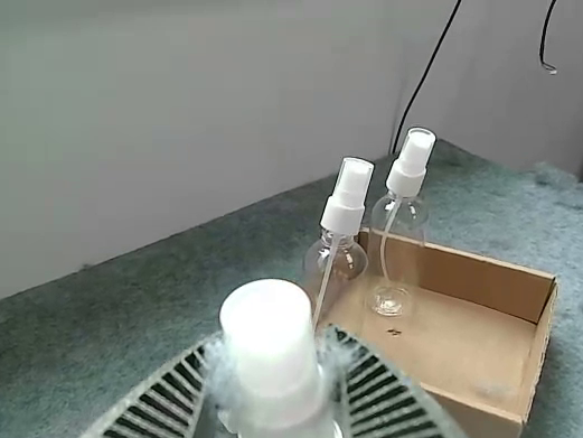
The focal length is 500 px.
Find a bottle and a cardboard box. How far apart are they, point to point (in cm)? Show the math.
Bottle: at (400, 215), depth ≈ 35.9 cm
Cardboard box: at (472, 342), depth ≈ 37.7 cm
Difference in the image plane ≈ 10.9 cm
Depth difference = 37.7 - 35.9 = 1.8 cm
Distance = sqrt(difference in the image plane^2 + depth difference^2) = sqrt(10.9^2 + 1.8^2) = 11.0 cm
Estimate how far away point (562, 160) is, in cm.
103.0
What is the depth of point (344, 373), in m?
0.104
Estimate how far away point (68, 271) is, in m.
0.465
